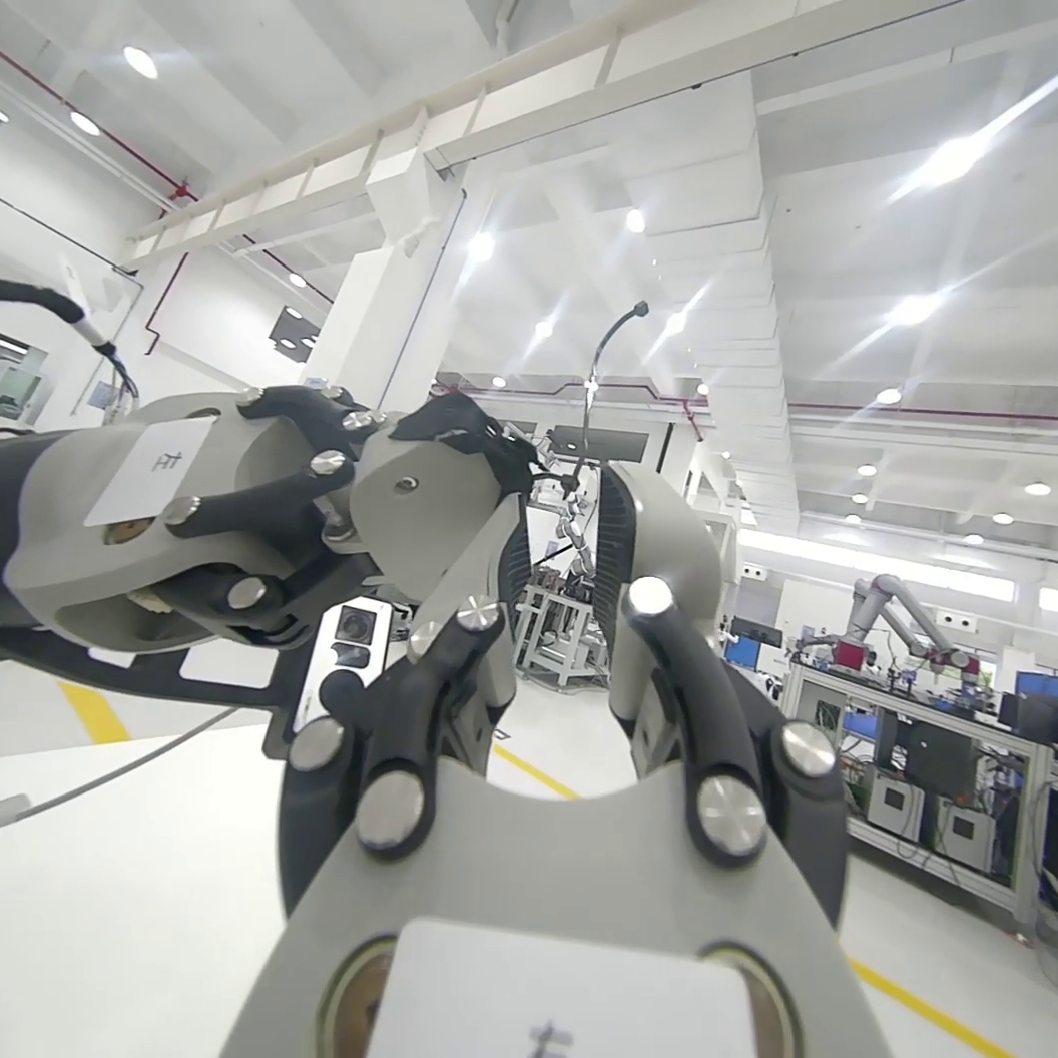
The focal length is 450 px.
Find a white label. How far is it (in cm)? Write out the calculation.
Position in the image: (506, 993)
Opposite edges: (386, 988), (745, 988)
Size in the image = 745 - 386 = 359 px
Real size ≈ 3.7 cm
Depth = focal length · real size / size in the image = 450 · 3.7 / 359 = 4.6 cm
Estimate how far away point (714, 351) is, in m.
3.797
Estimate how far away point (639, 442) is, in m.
5.685
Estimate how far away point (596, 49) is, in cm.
212.5
